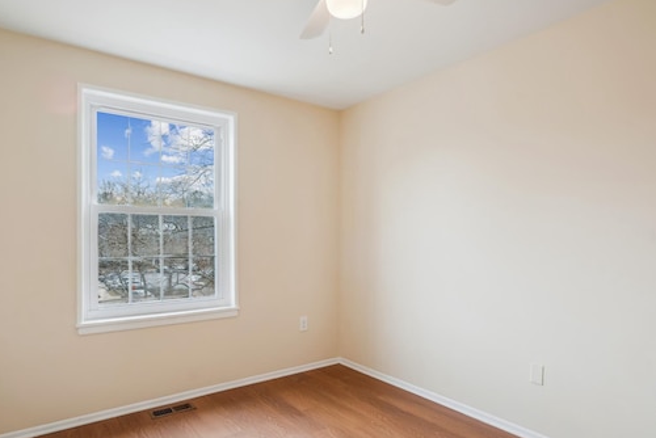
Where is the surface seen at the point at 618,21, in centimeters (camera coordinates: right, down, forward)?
(150, -101, 206)

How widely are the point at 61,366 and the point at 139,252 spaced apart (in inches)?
33.6

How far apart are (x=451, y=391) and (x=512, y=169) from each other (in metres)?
1.60

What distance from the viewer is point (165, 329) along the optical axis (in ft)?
9.59

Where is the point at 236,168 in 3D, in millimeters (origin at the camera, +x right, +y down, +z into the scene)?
(-740, -406, 3312)

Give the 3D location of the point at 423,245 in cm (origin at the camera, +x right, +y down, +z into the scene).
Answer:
(74, 21, 306)

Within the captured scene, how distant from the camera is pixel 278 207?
11.6 feet

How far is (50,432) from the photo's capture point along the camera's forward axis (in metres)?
2.45

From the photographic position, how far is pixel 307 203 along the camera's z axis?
3.71 m

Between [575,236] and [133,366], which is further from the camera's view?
[133,366]

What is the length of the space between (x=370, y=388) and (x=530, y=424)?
1.21 metres

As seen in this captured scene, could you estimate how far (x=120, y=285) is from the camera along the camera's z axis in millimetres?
2845

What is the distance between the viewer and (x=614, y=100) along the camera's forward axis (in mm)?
2067

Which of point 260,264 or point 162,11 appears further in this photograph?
point 260,264

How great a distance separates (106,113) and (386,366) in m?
2.88

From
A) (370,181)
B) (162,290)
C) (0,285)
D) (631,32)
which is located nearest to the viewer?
(631,32)

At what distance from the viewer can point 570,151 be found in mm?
2241

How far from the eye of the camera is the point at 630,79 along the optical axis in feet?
6.60

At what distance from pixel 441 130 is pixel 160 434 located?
2.77 meters

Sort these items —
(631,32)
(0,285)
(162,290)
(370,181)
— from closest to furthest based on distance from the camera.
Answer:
(631,32) < (0,285) < (162,290) < (370,181)

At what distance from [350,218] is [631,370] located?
238cm

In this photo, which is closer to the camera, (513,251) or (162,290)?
(513,251)

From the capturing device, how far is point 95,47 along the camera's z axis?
267 centimetres
